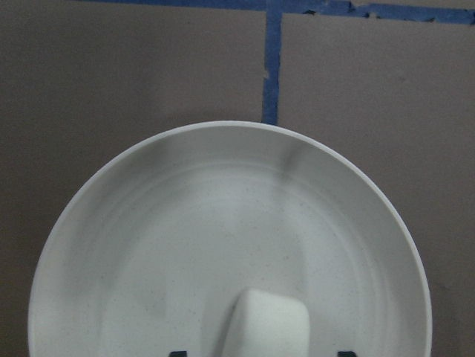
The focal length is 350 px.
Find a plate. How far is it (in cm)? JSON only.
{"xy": [211, 210], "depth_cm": 19.6}
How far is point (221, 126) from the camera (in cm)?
17.7
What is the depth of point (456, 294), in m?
0.20
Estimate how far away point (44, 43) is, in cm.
20.6
